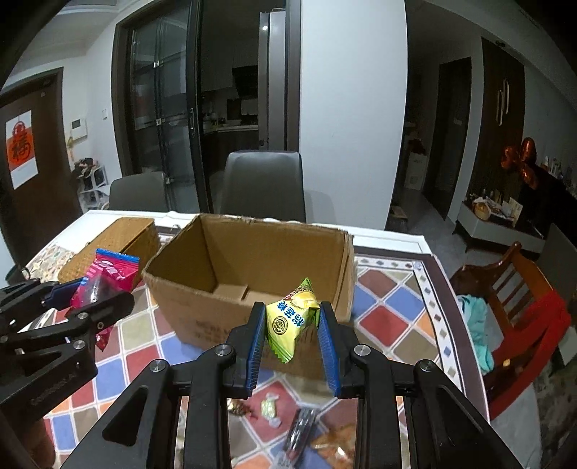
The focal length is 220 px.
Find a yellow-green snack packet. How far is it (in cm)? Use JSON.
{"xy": [297, 310], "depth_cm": 10.8}
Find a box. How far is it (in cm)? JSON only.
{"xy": [223, 264], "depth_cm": 37.5}
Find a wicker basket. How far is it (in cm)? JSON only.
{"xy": [133, 236], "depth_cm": 38.9}
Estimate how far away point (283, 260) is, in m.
0.337
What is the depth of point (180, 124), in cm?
131.5
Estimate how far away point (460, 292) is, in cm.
55.6
